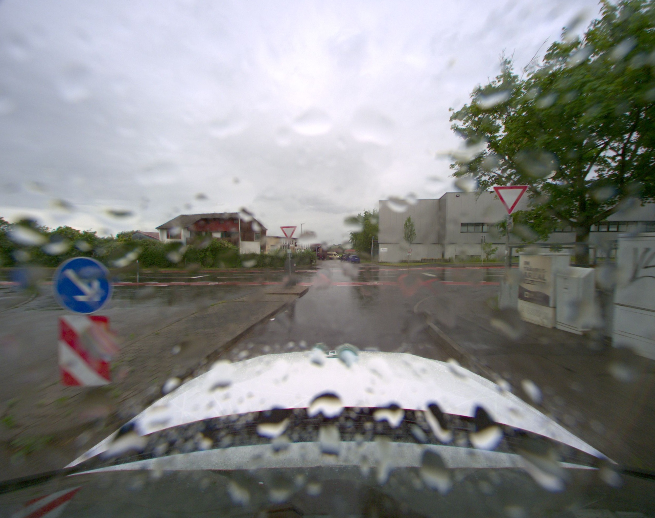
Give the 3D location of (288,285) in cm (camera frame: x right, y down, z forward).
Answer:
(-222, 143, 1262)

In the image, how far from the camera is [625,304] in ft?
11.1

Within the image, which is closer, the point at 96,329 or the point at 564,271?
the point at 96,329

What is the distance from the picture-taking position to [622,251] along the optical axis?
342 cm

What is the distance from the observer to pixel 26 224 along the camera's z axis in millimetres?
56247

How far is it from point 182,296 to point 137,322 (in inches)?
19.8

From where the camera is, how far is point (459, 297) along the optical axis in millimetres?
8895

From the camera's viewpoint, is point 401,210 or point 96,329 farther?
point 401,210

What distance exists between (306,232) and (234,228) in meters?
31.6

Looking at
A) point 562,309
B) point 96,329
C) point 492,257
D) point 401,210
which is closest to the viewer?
point 96,329

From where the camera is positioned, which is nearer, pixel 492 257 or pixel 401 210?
pixel 492 257

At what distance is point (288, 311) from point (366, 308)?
238 centimetres

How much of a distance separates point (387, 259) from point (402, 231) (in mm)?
5478

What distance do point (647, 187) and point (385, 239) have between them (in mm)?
35083

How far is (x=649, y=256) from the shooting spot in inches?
123

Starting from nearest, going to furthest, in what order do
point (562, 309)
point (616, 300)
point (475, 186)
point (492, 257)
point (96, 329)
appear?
point (96, 329)
point (616, 300)
point (562, 309)
point (475, 186)
point (492, 257)

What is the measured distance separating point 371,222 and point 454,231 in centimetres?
3816

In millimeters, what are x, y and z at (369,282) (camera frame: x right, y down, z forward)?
(2309, 1550, 15179)

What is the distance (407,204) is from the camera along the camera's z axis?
42.2 metres

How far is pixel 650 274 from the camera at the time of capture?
3108mm

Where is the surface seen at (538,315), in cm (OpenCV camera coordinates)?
(401, 110, 475)

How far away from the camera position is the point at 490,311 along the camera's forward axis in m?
6.14

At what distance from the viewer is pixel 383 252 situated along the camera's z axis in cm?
4360
